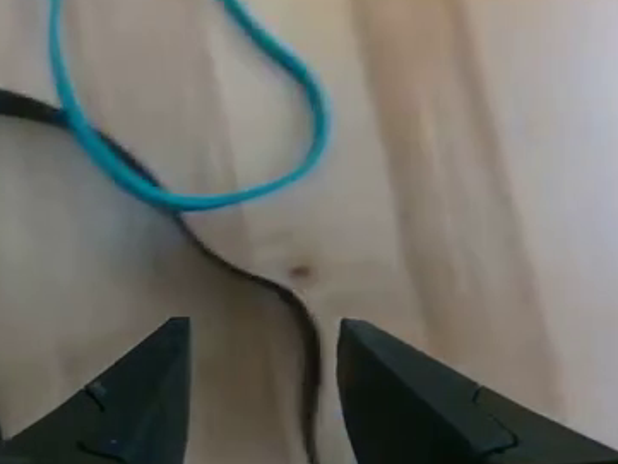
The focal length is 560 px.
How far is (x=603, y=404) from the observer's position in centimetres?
12.6

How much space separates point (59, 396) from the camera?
0.107m

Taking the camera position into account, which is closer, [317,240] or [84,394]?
[84,394]

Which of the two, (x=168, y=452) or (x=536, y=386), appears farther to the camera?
(x=536, y=386)

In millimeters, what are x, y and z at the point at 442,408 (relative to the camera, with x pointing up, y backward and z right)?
(-22, -72, 16)

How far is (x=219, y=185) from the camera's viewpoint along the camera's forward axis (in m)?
0.115

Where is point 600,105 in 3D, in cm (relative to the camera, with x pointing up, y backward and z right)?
(2.7, -12.9, 6.1)

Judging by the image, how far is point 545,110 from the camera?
0.418ft

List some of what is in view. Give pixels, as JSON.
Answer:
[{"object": "blue band", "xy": [319, 115]}]

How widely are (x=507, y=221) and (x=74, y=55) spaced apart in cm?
9.7

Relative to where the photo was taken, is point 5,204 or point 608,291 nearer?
point 5,204

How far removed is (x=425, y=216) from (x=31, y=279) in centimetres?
8.3

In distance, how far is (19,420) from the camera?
0.346 feet

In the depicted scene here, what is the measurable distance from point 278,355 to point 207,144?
1.81 inches

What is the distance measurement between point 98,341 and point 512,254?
0.088 metres

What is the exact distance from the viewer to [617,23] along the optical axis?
13.1 cm

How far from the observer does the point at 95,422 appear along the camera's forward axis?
6.1 centimetres

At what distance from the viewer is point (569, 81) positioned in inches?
5.06
